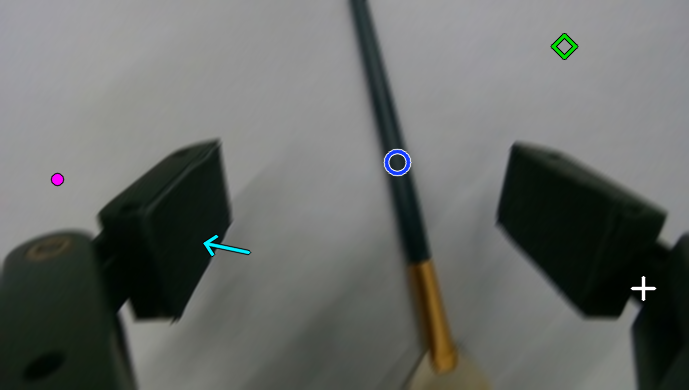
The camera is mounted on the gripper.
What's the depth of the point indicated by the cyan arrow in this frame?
3.4 inches

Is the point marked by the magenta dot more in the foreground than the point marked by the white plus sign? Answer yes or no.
no

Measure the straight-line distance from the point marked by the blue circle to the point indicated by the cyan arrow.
2.5 inches

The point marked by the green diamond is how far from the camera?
4.8 inches

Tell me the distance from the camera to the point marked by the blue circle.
4.6 inches

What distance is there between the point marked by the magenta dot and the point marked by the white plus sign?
6.5 inches

